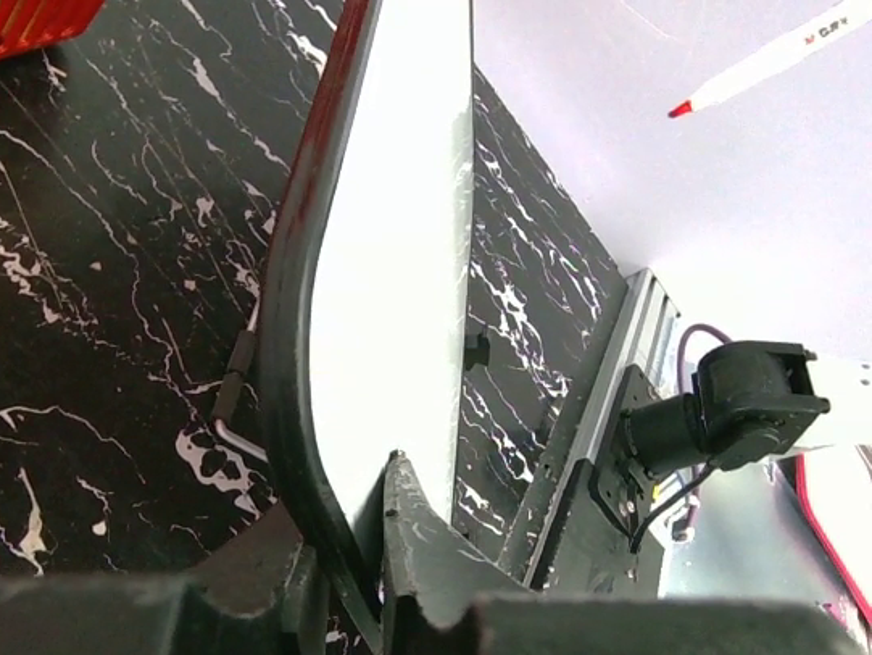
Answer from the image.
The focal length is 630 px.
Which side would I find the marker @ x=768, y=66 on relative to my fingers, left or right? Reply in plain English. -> The side of the gripper that the marker @ x=768, y=66 is on is the right.
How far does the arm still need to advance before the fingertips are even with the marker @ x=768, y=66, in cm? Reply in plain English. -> The forward distance from the fingertips along the gripper's pointing direction to the marker @ x=768, y=66 is 13.5 centimetres.
